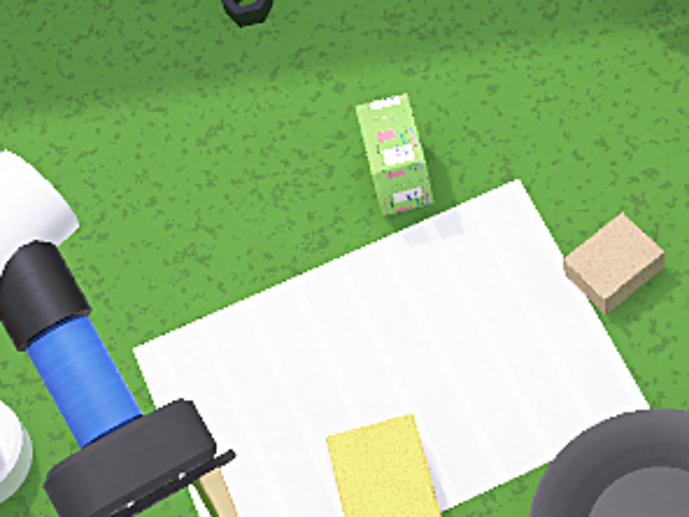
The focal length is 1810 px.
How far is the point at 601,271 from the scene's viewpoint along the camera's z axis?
140.4cm

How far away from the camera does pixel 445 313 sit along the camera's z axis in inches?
56.57

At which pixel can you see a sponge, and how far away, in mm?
(387, 497), 1329 mm

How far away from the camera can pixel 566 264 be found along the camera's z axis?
1.415m

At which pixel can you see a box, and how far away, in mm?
(394,154), 1440 mm

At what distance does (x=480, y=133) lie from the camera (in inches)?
59.70

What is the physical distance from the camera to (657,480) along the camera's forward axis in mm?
1336

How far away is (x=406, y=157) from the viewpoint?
1.437m

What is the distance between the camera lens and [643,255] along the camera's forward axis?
1406 millimetres
